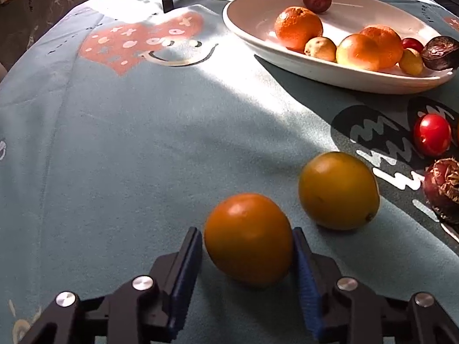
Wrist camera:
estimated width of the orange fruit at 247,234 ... 3.6 cm
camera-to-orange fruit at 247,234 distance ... 9.9 cm
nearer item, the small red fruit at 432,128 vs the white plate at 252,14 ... the small red fruit
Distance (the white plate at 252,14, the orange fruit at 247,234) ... 27.4 cm
